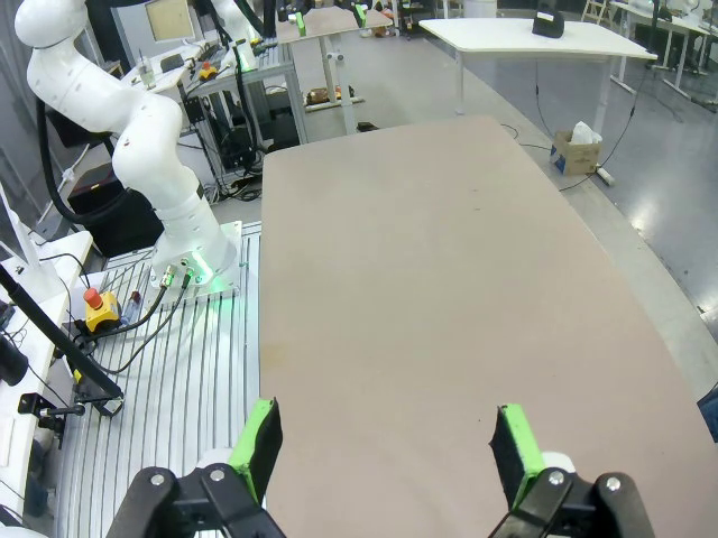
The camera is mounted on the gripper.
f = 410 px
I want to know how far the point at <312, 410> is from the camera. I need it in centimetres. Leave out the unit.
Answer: 50.7
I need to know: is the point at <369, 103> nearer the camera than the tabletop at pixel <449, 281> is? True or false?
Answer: false
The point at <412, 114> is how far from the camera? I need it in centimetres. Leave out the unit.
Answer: 297.3
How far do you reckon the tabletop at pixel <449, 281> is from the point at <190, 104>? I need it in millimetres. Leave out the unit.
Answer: 2041
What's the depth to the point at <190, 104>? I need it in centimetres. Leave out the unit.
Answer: 200.1
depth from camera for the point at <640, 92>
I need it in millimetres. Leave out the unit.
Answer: 3155
